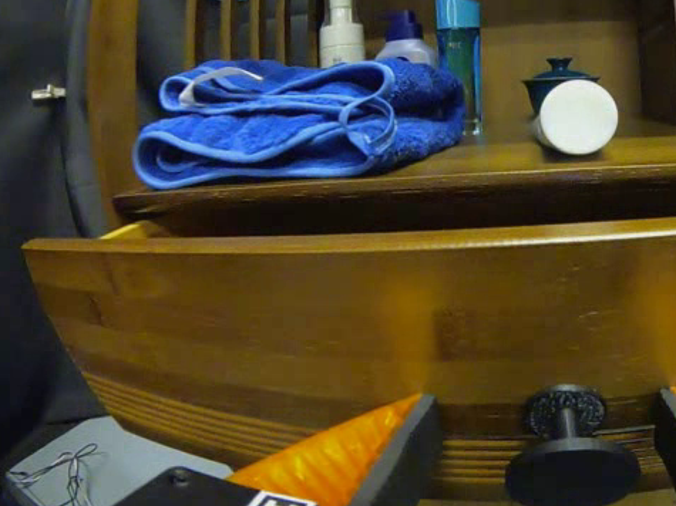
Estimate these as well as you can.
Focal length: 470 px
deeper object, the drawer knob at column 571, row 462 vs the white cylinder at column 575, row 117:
The white cylinder
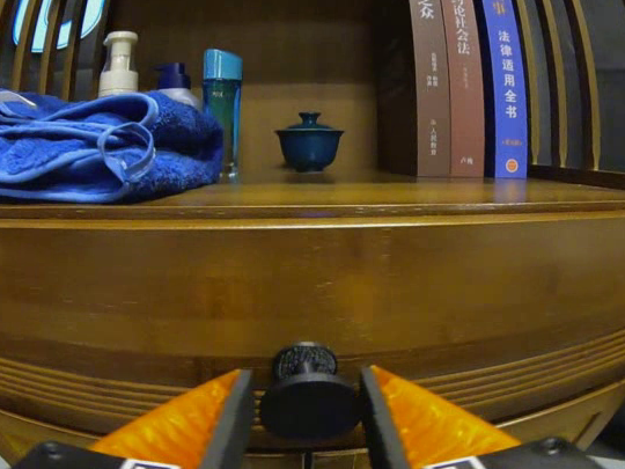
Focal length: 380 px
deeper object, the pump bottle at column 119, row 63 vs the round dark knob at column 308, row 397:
The pump bottle
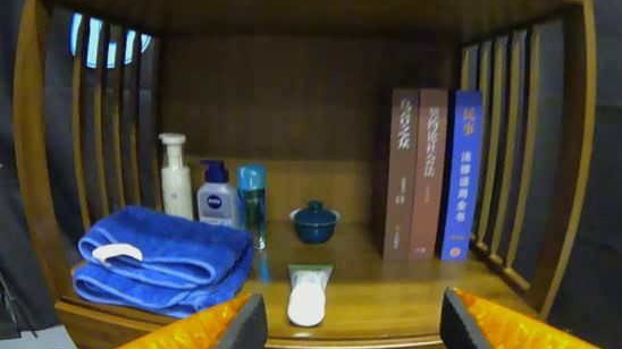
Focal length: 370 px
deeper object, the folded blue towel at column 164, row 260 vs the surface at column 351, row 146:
The surface at column 351, row 146
